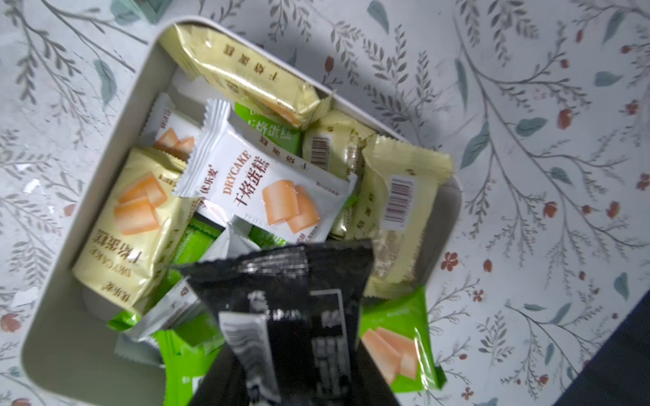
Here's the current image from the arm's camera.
The distance from the camera to the cookies seen at (255,184) is 5.3 inches.
The camera sees the black cookie packet seen at (290,282) at a depth of 2.6 inches.
The 3D distance between the storage box seen at (55,325) and the black cookie packet seen at (290,282) comes to 6.3 inches.
